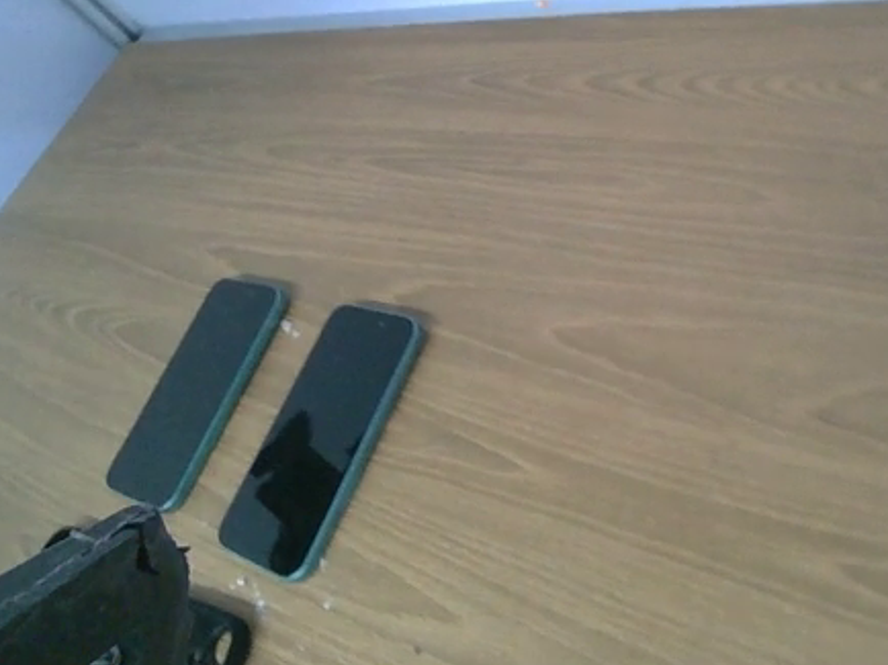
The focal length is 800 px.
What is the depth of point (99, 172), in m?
0.708
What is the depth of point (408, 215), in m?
0.502
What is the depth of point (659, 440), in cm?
35.2
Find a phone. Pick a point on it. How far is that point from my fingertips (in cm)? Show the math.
Where the fingertips would meet: pixel (563, 548), depth ≈ 9.6 cm
Phone: pixel (295, 494), depth ≈ 41.2 cm
Ahead = object depth - fingertip depth = 41.2 - 9.6 = 31.6 cm
Right of the fingertips ≈ -13.7 cm
Down from the fingertips ≈ 8.1 cm
Total distance = √(ahead² + right² + down²) = √(31.6² + (-13.7)² + 8.1²) = 35.4 cm
